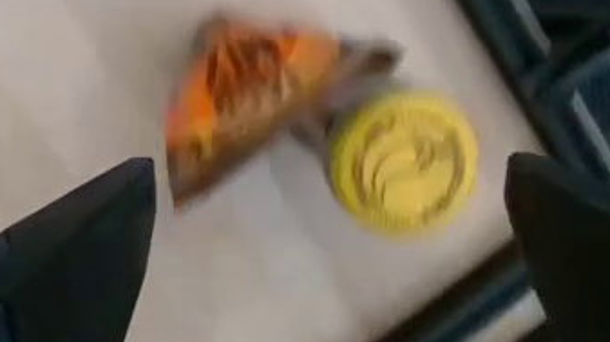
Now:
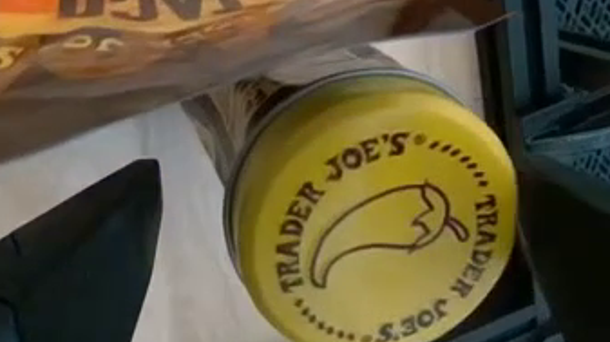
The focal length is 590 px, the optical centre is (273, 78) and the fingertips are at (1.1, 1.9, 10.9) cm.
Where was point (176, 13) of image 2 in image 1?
[275, 104]
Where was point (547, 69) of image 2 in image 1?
[535, 37]
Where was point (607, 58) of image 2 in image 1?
[575, 16]
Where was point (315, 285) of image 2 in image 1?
[381, 208]
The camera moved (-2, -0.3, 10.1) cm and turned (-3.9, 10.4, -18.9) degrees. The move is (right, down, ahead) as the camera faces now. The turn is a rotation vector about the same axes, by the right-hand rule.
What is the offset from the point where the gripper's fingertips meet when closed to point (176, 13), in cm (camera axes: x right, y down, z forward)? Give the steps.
In image 1: (275, 104)
Lens distortion: small, but the point shifts too little to triangulate reliably
Estimated depth ≈ 9.5 cm
Right of the camera = (x − centre x) × depth / focal length = (176 − 273) × 9.5 / 590 = -1.6 cm
Down from the camera = (y − centre y) × depth / focal length = (13 − 78) × 9.5 / 590 = -1.0 cm
Offset = (right, down, depth) − fingertips = (-1.6, -1.0, 9.5) − (1.1, 1.9, 10.9) = (-2.7, -2.9, -1.4) cm
Between the fingers? no
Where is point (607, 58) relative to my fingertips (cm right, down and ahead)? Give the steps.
In image 1: (575, 16)
Lens distortion: small
Corrected for the turn = (575, 16) rotated by (3.9, -10.4, 18.9) degrees = (462, 60)
Disparity in x = 462 − 607 = -145 px
Pixels from centre = 462 − 273 = 189 px
Depth = (focal length × move right − pixels from centre × move ahead) / disparity = (590 × (-2) − 189 × 10.1) / (-145) = (-1180 − 1908.9) / (-145) = -3088.9 / (-145) = 21.3 cm
Right of the camera = (x − centre x) × depth / focal length = (607 − 273) × 21.3 / 590 = 12.1 cm
Down from the camera = (y − centre y) × depth / focal length = (58 − 78) × 21.3 / 590 = -0.7 cm
Offset = (right, down, depth) − fingertips = (12.1, -0.7, 21.3) − (1.1, 1.9, 10.9) = (11.0, -2.6, 10.4) cm
Between the fingers? no
